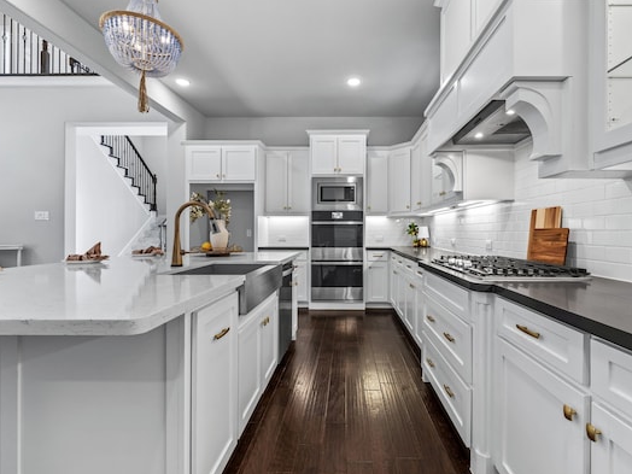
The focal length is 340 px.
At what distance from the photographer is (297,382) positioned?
107 inches

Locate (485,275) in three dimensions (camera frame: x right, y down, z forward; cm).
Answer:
(84, 19, 159)

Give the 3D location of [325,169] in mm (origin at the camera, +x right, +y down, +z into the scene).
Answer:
(160, -1036, 5146)

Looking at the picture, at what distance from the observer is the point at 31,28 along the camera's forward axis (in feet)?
10.0

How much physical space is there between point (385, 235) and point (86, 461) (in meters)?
4.84

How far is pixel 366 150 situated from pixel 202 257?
10.4ft

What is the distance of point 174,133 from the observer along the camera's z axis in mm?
5385

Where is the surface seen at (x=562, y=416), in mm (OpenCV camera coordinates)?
(788, 572, 1015)

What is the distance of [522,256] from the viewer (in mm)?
2303

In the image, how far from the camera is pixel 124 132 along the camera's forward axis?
568 centimetres

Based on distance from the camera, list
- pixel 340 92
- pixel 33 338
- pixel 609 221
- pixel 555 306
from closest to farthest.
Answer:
pixel 555 306 < pixel 33 338 < pixel 609 221 < pixel 340 92

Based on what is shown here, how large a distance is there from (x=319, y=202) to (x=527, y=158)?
3.22 m

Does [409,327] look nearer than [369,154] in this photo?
Yes

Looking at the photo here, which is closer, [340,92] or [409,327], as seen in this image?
[409,327]

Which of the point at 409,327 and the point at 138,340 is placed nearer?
the point at 138,340

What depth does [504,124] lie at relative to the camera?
1957 mm

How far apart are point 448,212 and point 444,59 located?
1.98 m

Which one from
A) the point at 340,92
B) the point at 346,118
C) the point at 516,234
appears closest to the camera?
the point at 516,234

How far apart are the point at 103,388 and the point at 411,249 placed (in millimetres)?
4171

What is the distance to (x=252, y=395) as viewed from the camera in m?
2.16

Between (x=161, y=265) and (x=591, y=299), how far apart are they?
231 centimetres

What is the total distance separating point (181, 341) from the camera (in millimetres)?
1219

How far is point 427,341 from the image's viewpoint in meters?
2.55
